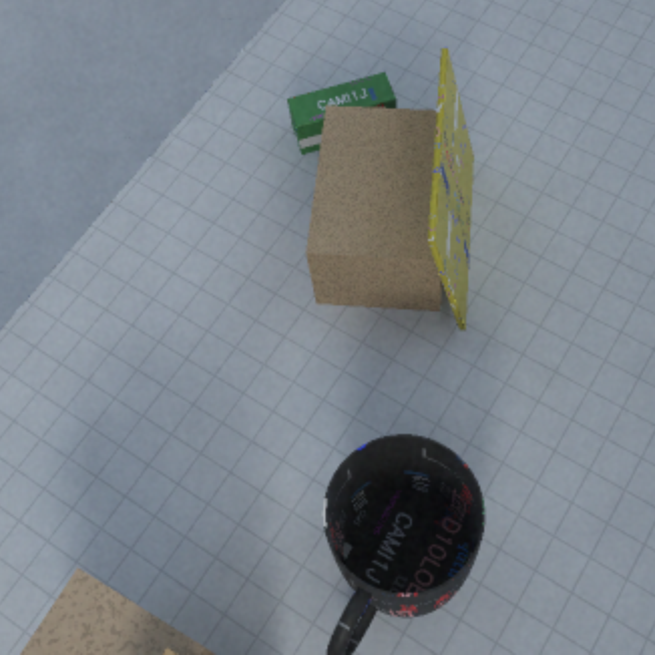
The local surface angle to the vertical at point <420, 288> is 0°.
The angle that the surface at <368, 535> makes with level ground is 0°.
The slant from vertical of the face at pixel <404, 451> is 1°.
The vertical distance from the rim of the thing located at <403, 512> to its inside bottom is 9.7 centimetres.
